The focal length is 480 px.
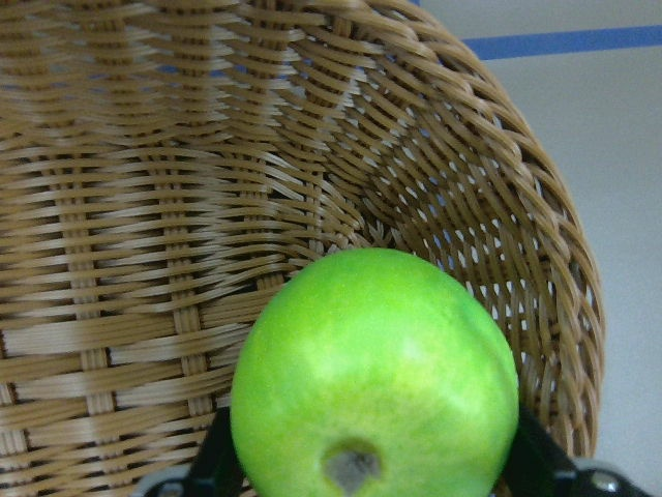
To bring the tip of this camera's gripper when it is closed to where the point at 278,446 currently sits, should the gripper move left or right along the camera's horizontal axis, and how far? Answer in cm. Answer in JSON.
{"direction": "left", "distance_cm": 2.6}

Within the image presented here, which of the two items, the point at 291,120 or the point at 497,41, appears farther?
the point at 497,41

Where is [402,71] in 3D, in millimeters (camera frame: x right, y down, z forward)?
(22, -55, 148)

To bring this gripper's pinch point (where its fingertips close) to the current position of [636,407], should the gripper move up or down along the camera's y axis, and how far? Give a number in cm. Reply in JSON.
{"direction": "down", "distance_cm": 2.6}

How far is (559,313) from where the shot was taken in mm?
152

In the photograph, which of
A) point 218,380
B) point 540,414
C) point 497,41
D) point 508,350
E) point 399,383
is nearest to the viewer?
point 399,383

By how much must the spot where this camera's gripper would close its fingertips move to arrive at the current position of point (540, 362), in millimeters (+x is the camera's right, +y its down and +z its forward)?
(58, -20, 1)

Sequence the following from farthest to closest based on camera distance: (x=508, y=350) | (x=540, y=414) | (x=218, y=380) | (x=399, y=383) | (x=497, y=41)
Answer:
(x=497, y=41) → (x=218, y=380) → (x=540, y=414) → (x=508, y=350) → (x=399, y=383)

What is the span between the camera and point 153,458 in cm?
17.6

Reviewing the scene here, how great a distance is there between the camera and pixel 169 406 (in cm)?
17.7

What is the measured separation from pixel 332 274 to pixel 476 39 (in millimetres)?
148

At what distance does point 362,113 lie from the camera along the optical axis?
0.547ft

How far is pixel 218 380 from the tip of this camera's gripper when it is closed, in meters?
0.060

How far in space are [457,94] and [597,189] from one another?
0.435 ft

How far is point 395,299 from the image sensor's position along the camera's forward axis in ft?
0.405

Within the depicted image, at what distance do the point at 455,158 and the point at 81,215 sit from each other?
5.23 inches

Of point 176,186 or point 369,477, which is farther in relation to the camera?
point 176,186

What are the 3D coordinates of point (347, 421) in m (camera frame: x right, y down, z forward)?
(0.004, 0.042, 0.116)

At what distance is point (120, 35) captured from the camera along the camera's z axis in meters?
0.141

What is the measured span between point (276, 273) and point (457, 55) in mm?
101

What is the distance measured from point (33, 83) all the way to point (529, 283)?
172 mm

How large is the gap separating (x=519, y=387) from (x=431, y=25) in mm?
122

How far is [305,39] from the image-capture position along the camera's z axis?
147 millimetres

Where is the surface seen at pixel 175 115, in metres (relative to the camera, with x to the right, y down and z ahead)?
(-0.056, -0.048, 0.171)

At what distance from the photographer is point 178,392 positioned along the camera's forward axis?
0.177 m

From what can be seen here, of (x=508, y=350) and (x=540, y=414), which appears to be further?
(x=540, y=414)

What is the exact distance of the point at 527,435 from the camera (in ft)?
0.438
